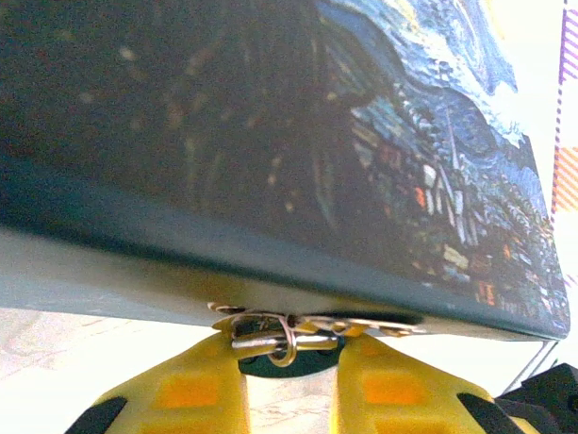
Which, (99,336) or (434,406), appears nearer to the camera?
(434,406)

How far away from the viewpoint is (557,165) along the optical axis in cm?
51.0

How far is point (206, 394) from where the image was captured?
0.228 ft

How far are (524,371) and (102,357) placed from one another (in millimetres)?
499

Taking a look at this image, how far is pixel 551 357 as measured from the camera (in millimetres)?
525

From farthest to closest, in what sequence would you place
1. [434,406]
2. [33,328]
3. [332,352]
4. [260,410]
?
[260,410] → [33,328] → [332,352] → [434,406]

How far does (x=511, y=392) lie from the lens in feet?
0.557

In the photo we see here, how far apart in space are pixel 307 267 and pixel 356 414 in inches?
1.12

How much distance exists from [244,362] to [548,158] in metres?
0.490

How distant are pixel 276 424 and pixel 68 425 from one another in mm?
99

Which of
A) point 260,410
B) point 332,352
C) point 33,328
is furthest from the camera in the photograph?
point 260,410

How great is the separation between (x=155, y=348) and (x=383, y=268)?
0.116 m

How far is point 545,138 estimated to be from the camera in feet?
1.380

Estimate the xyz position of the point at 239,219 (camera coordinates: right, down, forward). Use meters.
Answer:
(-0.005, 0.000, 0.041)

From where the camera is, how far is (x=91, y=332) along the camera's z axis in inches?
4.94

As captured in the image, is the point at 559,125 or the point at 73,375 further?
the point at 559,125

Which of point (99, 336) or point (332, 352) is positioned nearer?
point (332, 352)

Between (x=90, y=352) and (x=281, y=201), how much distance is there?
0.115 m

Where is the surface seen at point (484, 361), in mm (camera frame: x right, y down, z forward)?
(191, 141, 361)

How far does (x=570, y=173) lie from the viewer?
50.1cm

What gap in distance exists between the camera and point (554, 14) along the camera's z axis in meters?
0.407

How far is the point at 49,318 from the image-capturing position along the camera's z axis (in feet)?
0.383

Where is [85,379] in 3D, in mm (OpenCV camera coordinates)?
(-70, 56, 125)
